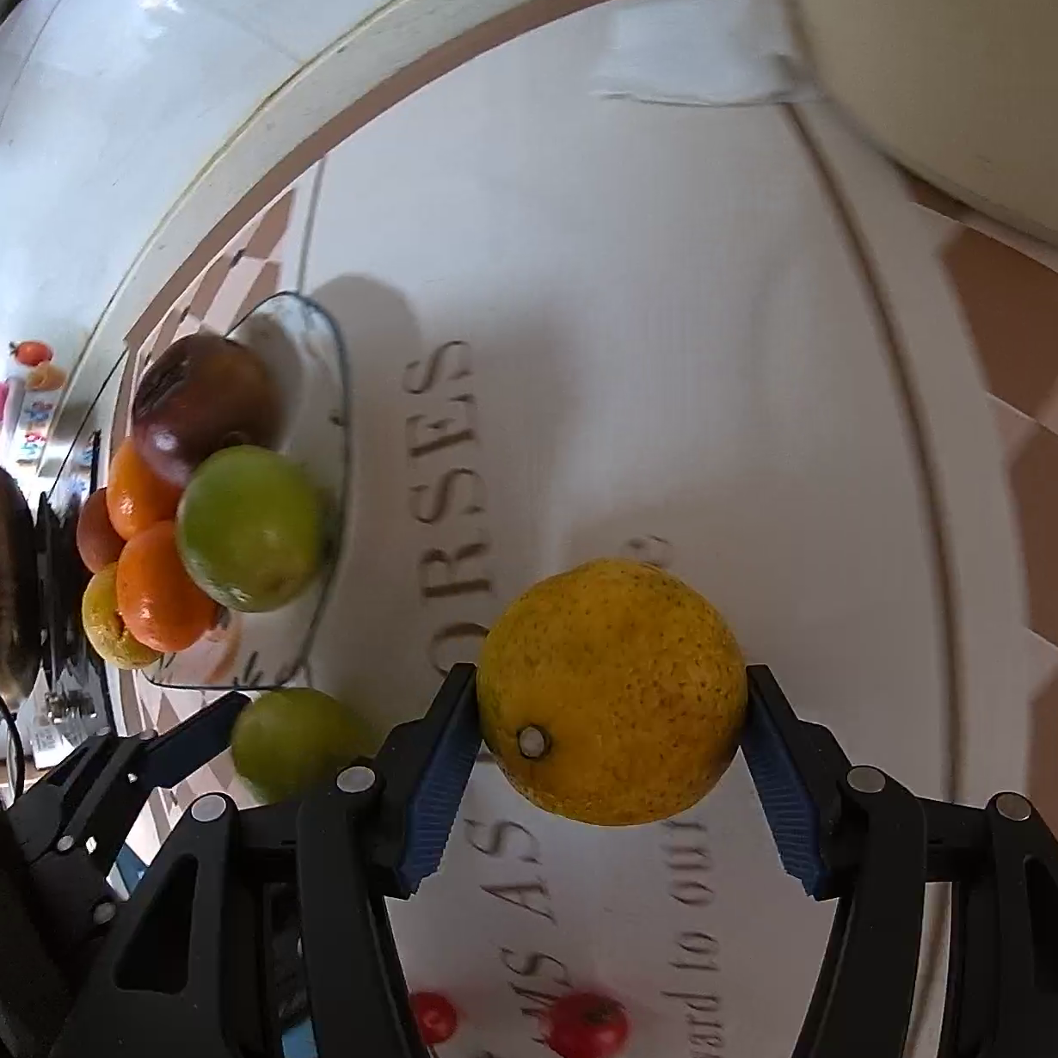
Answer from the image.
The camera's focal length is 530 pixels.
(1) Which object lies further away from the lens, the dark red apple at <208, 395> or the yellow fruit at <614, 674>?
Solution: The dark red apple.
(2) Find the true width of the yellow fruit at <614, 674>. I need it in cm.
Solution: 5.4 cm.
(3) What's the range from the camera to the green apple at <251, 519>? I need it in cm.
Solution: 13.3 cm.
